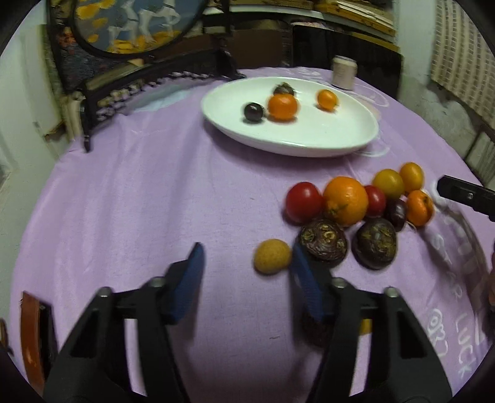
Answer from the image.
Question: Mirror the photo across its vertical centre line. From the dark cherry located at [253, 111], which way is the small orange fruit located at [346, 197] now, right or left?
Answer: left

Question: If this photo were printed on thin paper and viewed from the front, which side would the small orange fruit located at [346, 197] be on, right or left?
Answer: right

